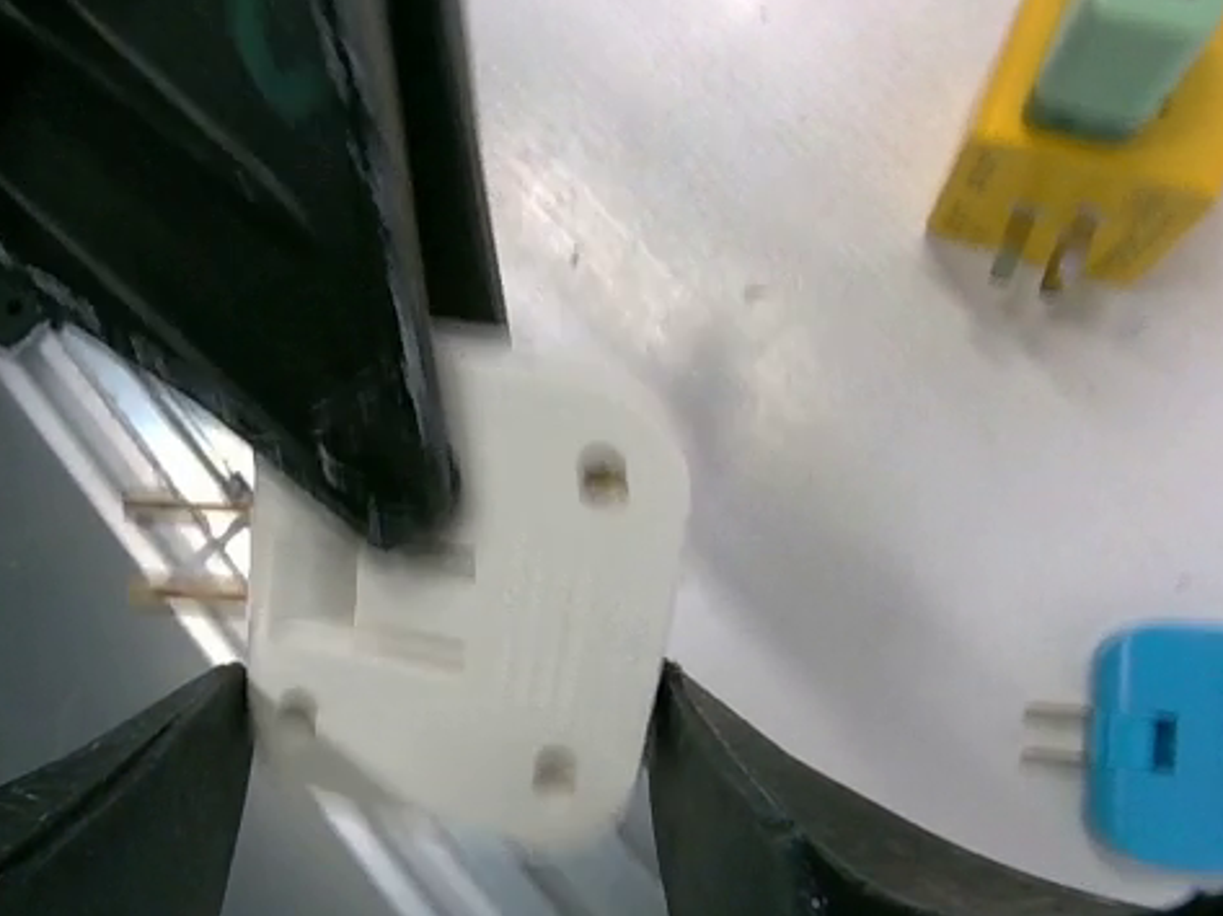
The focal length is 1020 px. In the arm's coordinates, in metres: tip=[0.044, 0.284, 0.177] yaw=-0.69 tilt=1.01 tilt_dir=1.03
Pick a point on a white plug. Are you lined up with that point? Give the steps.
White plug: pixel (513, 575)
Going straight down, the gripper lands at: (443, 695)
Error right in the picture: about 0.014 m
Error up in the picture: about 0.016 m
Picture right, in the arm's axes = (cos(yaw), sin(yaw)) = (cos(-0.69), sin(-0.69)) = (0.771, -0.637)
Picture up, in the arm's axes = (-sin(yaw), cos(yaw)) = (0.637, 0.771)
Move = error right * picture right + error up * picture up = 0.014 * (0.771, -0.637) + 0.016 * (0.637, 0.771) = (0.021, 0.003) m
Goal = tip + move = (0.044, 0.284) + (0.021, 0.003) = (0.065, 0.287) m
Length of the move = sqrt(0.021^2 + 0.003^2) = 0.021 m
Lined up (within 0.02 m)? 0.021 >= 0.02, so no
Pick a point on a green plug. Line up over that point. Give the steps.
Green plug: pixel (1159, 45)
Going straight down, the gripper lands at: (443, 695)
Error right in the picture: about 0.130 m
Error up in the picture: about 0.132 m
Picture right, in the arm's axes = (cos(yaw), sin(yaw)) = (cos(-0.69), sin(-0.69)) = (0.771, -0.637)
Picture up, in the arm's axes = (-sin(yaw), cos(yaw)) = (0.637, 0.771)
Move = error right * picture right + error up * picture up = 0.130 * (0.771, -0.637) + 0.132 * (0.637, 0.771) = (0.184, 0.019) m
Goal = tip + move = (0.044, 0.284) + (0.184, 0.019) = (0.228, 0.303) m
Length of the move = sqrt(0.184^2 + 0.019^2) = 0.185 m
Lined up to begin with (within 0.02 m)? 0.185 >= 0.02, so no
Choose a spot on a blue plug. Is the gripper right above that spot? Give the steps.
Blue plug: pixel (1198, 782)
Going straight down, the gripper lands at: (443, 695)
Error right in the picture: about 0.158 m
Error up in the picture: about -0.024 m
Picture right, in the arm's axes = (cos(yaw), sin(yaw)) = (cos(-0.69), sin(-0.69)) = (0.771, -0.637)
Picture up, in the arm's axes = (-sin(yaw), cos(yaw)) = (0.637, 0.771)
Move = error right * picture right + error up * picture up = 0.158 * (0.771, -0.637) + (-0.024) * (0.637, 0.771) = (0.107, -0.119) m
Goal = tip + move = (0.044, 0.284) + (0.107, -0.119) = (0.151, 0.165) m
Length of the move = sqrt(0.107^2 + (-0.119)^2) = 0.160 m
Lined up (within 0.02 m)? 0.160 >= 0.02, so no
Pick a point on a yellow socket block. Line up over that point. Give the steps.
Yellow socket block: pixel (1082, 200)
Going straight down, the gripper lands at: (443, 695)
Error right in the picture: about 0.131 m
Error up in the picture: about 0.125 m
Picture right, in the arm's axes = (cos(yaw), sin(yaw)) = (cos(-0.69), sin(-0.69)) = (0.771, -0.637)
Picture up, in the arm's axes = (-sin(yaw), cos(yaw)) = (0.637, 0.771)
Move = error right * picture right + error up * picture up = 0.131 * (0.771, -0.637) + 0.125 * (0.637, 0.771) = (0.181, 0.013) m
Goal = tip + move = (0.044, 0.284) + (0.181, 0.013) = (0.225, 0.297) m
Length of the move = sqrt(0.181^2 + 0.013^2) = 0.181 m
Lined up to begin with (within 0.02 m)? 0.181 >= 0.02, so no
